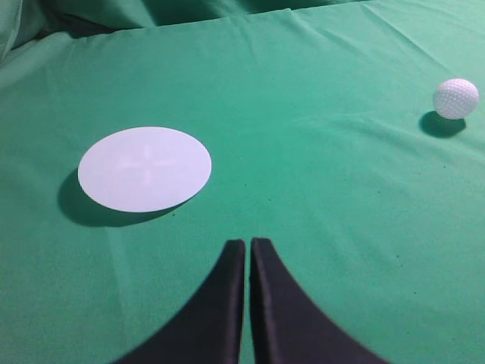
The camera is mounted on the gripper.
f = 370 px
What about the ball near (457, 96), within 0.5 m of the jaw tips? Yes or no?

yes

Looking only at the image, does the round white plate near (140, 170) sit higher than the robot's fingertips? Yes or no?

yes

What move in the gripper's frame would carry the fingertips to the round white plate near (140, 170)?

0.097 m to the left, 0.051 m down and 0.217 m forward

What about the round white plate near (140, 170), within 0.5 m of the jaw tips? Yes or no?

yes

